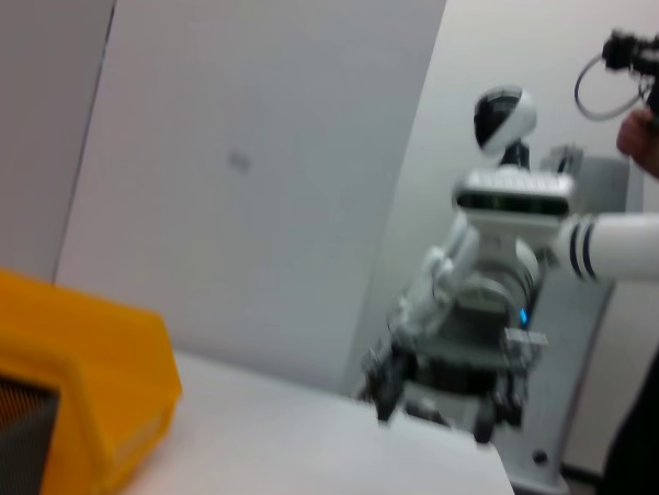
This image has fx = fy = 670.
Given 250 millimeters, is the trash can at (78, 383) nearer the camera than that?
no
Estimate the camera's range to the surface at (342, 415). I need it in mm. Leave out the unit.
779
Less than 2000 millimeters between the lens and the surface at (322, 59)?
yes
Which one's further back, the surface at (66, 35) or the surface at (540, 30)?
surface at (540, 30)
